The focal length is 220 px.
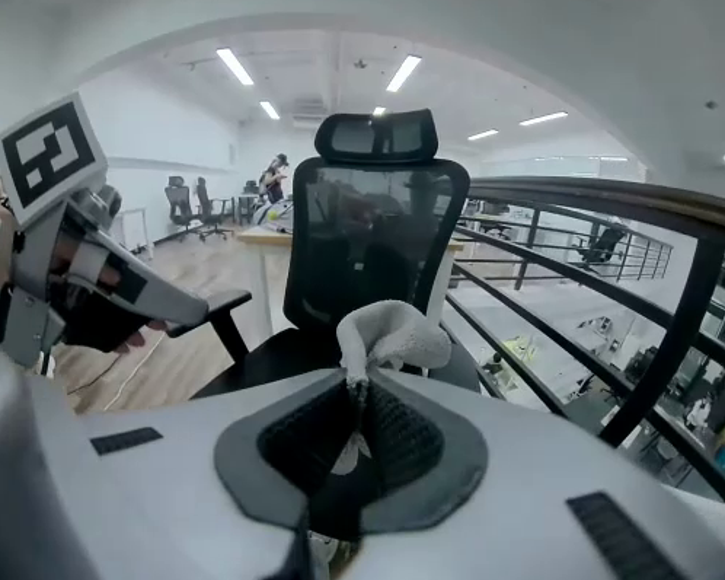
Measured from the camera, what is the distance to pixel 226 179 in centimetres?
459.4

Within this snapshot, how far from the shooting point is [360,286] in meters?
0.614

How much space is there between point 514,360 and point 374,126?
873 mm

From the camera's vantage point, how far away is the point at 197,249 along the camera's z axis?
293.6 centimetres

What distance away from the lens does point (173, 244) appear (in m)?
3.117

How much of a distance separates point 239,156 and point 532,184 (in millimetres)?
6270

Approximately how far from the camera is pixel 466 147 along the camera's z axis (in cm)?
468.8

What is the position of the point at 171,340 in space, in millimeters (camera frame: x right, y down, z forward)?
(-1251, 367, 1175)

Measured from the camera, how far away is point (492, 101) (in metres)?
2.919

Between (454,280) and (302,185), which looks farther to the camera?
(454,280)

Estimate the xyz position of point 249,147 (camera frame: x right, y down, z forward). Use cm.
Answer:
(-291.1, -355.4, 451.1)

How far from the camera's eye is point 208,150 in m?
3.615

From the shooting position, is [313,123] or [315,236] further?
[313,123]

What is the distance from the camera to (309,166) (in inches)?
24.10

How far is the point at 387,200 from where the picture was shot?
553 mm

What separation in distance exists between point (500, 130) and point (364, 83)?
332.4cm

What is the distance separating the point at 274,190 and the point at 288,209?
2.787 metres

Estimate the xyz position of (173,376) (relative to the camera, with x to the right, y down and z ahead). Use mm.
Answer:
(-998, 494, 938)

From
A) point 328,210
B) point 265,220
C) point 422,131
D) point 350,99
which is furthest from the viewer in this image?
point 350,99

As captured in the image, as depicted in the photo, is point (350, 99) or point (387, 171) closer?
point (387, 171)

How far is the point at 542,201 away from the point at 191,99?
535.6 centimetres

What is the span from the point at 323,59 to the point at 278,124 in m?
2.567

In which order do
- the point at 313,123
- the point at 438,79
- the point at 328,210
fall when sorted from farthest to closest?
1. the point at 313,123
2. the point at 438,79
3. the point at 328,210
